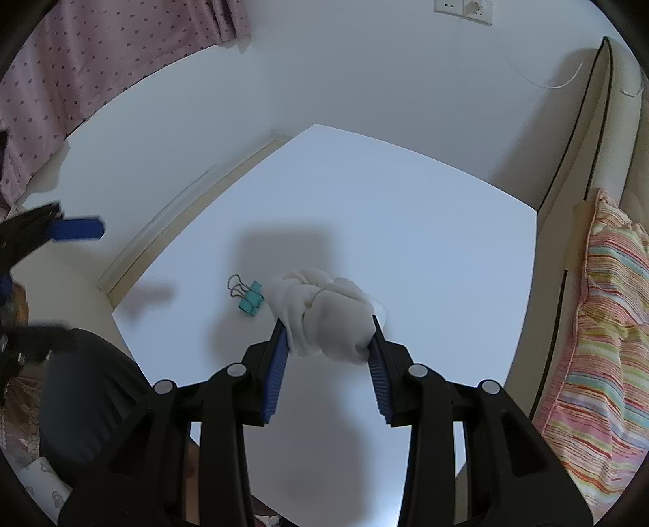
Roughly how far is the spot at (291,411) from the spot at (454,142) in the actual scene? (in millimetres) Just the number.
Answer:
887
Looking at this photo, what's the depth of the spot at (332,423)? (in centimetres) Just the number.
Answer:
14.4
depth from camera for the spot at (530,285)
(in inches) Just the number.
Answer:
7.0
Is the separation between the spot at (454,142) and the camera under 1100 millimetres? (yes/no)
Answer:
Yes.
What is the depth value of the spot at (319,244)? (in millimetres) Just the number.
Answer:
224
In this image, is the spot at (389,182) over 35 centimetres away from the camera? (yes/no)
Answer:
No.
